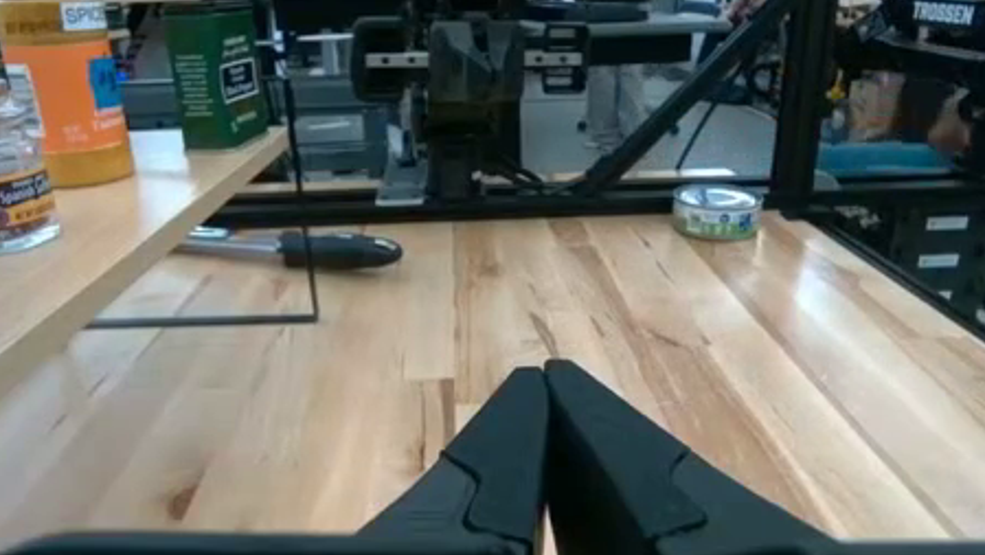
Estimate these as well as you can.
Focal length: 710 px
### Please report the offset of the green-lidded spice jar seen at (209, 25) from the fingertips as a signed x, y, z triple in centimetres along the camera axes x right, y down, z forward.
[-16.2, -15.5, 27.9]

